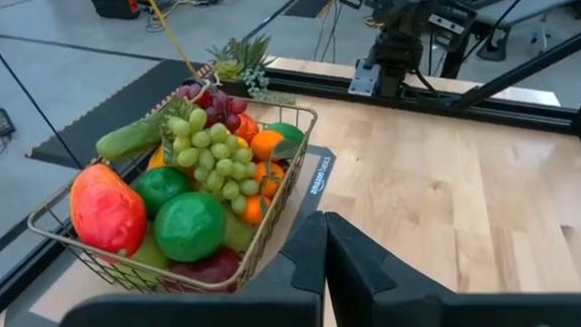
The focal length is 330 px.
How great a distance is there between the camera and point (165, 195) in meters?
0.346

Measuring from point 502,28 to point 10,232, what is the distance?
2143mm

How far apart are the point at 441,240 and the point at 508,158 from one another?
246 mm

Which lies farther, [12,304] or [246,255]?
[12,304]

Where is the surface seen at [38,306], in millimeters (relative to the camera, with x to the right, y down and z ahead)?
(-287, 163, 364)

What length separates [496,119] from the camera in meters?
0.635

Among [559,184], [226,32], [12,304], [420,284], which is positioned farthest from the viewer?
[226,32]

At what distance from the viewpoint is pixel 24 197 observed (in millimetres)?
1702

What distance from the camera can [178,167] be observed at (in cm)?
36.3

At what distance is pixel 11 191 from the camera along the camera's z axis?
173.8 cm

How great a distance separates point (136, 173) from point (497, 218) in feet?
1.800

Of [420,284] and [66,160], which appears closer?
[420,284]

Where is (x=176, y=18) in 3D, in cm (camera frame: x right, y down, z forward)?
(-135.4, -171.6, 389.9)

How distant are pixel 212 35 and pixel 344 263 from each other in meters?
3.723

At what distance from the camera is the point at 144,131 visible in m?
0.389

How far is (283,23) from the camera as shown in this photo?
12.325 feet

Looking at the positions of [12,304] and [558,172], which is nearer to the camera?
[12,304]

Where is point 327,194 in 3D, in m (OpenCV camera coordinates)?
(0.056, 0.048, 0.497)

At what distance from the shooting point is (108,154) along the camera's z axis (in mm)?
357

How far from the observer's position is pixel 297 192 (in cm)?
50.1

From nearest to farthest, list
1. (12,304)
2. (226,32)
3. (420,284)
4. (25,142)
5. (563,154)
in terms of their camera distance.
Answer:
(420,284) < (12,304) < (563,154) < (25,142) < (226,32)

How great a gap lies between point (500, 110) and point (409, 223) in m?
0.387

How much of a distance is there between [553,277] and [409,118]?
14.42 inches
